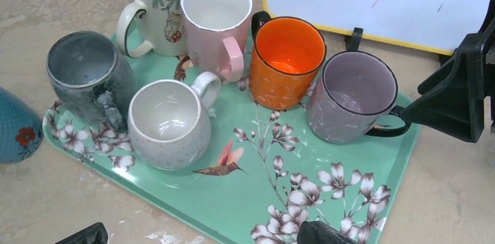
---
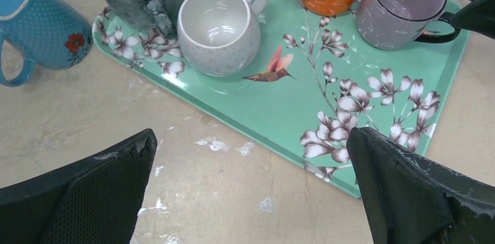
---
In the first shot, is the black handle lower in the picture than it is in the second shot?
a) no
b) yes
b
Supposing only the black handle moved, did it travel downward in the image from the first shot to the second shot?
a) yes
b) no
b
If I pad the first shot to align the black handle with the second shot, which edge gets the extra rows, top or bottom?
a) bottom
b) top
a
